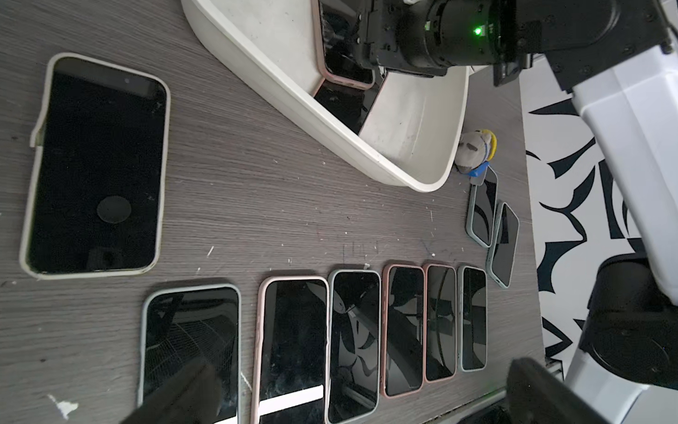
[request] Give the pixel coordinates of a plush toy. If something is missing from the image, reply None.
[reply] (477, 151)
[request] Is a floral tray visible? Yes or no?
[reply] no
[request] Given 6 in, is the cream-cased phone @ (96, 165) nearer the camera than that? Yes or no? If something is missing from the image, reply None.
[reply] no
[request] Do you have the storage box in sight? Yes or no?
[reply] yes
